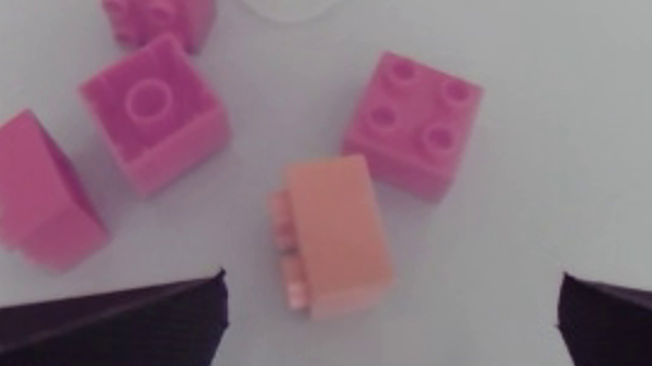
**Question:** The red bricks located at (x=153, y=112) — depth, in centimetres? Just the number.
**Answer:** 14.8

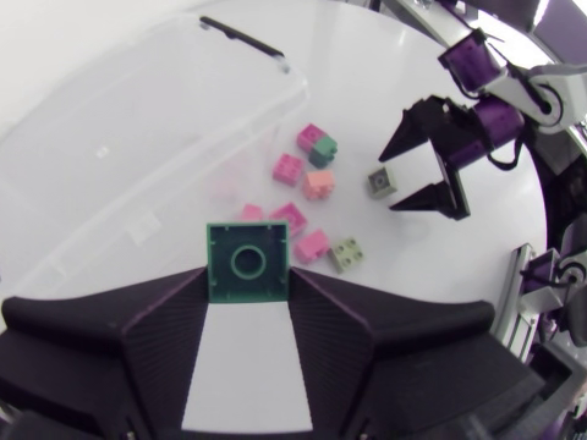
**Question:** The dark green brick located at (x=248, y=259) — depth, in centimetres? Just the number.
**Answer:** 10.4

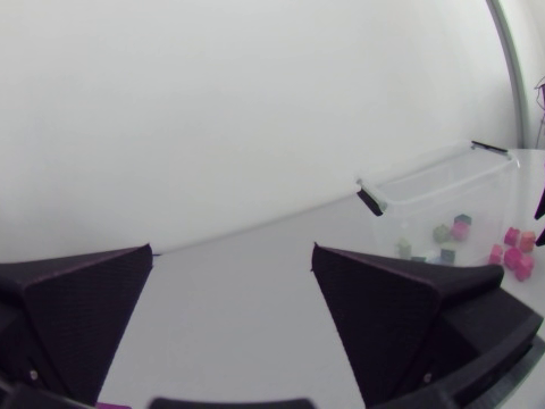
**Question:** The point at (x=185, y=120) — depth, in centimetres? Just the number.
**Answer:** 66.7

